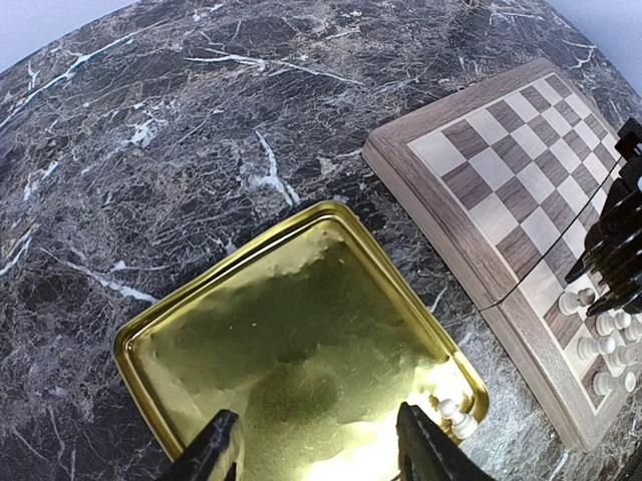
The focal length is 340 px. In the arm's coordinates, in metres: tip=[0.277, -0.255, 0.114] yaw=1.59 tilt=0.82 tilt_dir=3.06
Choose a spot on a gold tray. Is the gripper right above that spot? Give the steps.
Gold tray: pixel (302, 335)
Where the gripper would land: (302, 401)
Gap right in the image ≈ 0.001 m
Gap up in the image ≈ 0.040 m
Image right, in the arm's axes = (cos(yaw), sin(yaw)) = (cos(1.59), sin(1.59)) = (-0.019, 1.000)
Image up, in the arm's axes = (-sin(yaw), cos(yaw)) = (-1.000, -0.019)
Move = gap right × image right + gap up × image up = 0.001 × (-0.019, 1.000) + 0.040 × (-1.000, -0.019) = (-0.040, 0.000) m
Goal = tip + move = (0.277, -0.255) + (-0.040, 0.000) = (0.237, -0.255) m
Distance to move = √((-0.040)² + 0.000²) = 0.040 m
Lined up (within 0.02 m)? 0.040 ≥ 0.02, so no
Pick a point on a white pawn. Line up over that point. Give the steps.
White pawn: pixel (464, 425)
Where the gripper would land: (302, 401)
Gap right in the image ≈ 0.096 m
Gap up in the image ≈ -0.022 m
Image right, in the arm's axes = (cos(yaw), sin(yaw)) = (cos(1.59), sin(1.59)) = (-0.019, 1.000)
Image up, in the arm's axes = (-sin(yaw), cos(yaw)) = (-1.000, -0.019)
Move = gap right × image right + gap up × image up = 0.096 × (-0.019, 1.000) + (-0.022) × (-1.000, -0.019) = (0.020, 0.096) m
Goal = tip + move = (0.277, -0.255) + (0.020, 0.096) = (0.297, -0.159) m
Distance to move = √(0.020² + 0.096²) = 0.098 m
Lined up before moving (within 0.02 m)? 0.098 ≥ 0.02, so no
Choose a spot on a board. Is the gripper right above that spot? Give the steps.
Board: pixel (503, 169)
Where the gripper would land: (302, 401)
Gap right in the image ≈ 0.149 m
Gap up in the image ≈ 0.150 m
Image right, in the arm's axes = (cos(yaw), sin(yaw)) = (cos(1.59), sin(1.59)) = (-0.019, 1.000)
Image up, in the arm's axes = (-sin(yaw), cos(yaw)) = (-1.000, -0.019)
Move = gap right × image right + gap up × image up = 0.149 × (-0.019, 1.000) + 0.150 × (-1.000, -0.019) = (-0.153, 0.146) m
Goal = tip + move = (0.277, -0.255) + (-0.153, 0.146) = (0.124, -0.109) m
Distance to move = √((-0.153)² + 0.146²) = 0.211 m
Lined up (within 0.02 m)? 0.211 ≥ 0.02, so no
